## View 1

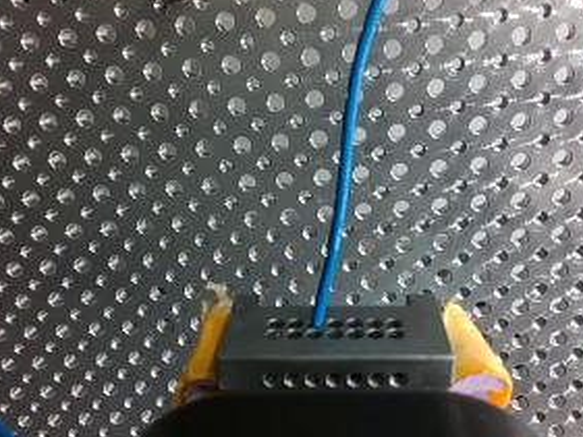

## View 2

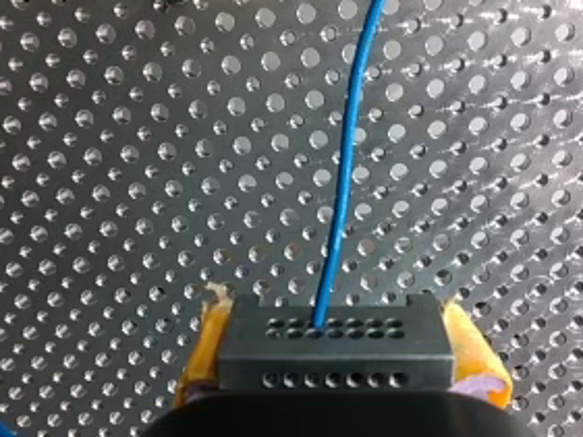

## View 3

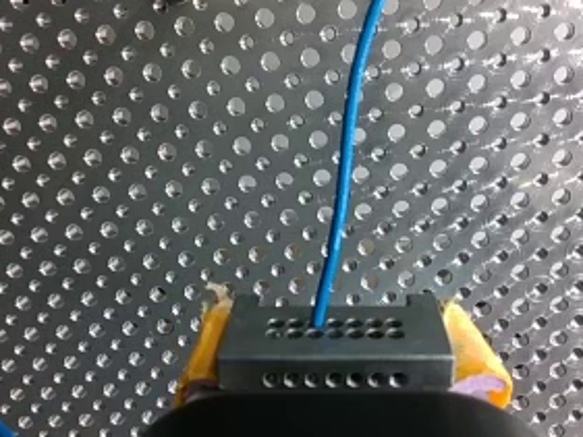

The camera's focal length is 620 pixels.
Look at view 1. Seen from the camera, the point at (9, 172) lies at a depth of 14 inches.
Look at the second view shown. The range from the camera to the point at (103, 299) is 14 inches.
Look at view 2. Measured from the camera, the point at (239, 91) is 13 inches away.
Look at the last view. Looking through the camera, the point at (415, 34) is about 12 inches away.
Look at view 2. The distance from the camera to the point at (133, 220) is 14 inches.
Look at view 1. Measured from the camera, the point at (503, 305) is 13 inches away.
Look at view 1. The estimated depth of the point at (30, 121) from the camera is 13 inches.
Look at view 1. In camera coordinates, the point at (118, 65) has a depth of 13 inches.
